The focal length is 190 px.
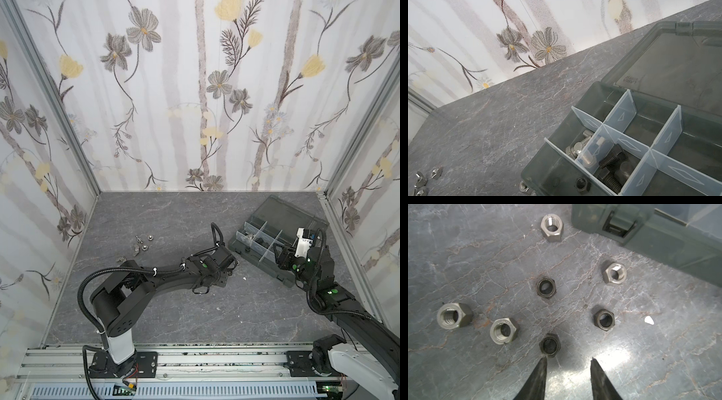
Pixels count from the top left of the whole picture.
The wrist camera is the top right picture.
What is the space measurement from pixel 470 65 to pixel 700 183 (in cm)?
68.1

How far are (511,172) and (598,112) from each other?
0.201m

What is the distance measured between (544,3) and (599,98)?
11.31 inches

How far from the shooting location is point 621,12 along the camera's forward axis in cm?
48.4

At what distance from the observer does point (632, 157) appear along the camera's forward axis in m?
0.264

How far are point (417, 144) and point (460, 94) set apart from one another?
216mm

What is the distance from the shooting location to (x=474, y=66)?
0.667 metres

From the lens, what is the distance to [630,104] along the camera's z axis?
0.947ft

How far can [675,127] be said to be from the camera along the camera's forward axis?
0.231m

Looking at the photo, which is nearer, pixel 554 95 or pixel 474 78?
pixel 554 95

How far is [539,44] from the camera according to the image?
57.5 centimetres

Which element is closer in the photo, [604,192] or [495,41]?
[604,192]

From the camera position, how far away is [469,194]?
15.32 inches

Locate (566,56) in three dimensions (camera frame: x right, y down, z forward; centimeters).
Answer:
(0.7, -11.1, 58.3)

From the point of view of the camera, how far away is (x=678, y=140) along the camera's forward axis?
0.248 meters

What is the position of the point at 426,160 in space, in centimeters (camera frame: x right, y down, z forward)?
(-40.7, 17.6, 56.9)

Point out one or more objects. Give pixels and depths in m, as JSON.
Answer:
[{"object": "containers", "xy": [557, 192], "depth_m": 0.290}, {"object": "black nut", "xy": [582, 185], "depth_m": 0.271}]

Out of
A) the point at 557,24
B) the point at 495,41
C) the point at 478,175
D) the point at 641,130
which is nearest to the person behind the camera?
the point at 641,130
